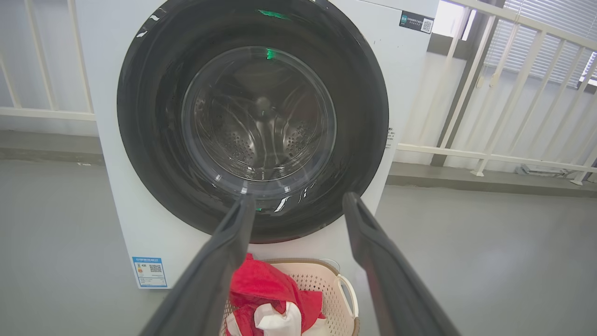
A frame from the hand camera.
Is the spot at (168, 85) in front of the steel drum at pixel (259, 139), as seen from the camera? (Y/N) Y
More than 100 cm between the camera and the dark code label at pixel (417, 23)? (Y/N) N
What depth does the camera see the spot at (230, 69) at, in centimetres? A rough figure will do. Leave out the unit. 41
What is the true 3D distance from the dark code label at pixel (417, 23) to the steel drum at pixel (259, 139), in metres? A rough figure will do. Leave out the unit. 0.38
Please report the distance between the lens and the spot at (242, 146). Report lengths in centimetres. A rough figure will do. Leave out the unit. 50
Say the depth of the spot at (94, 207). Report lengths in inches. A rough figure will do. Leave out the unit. 36
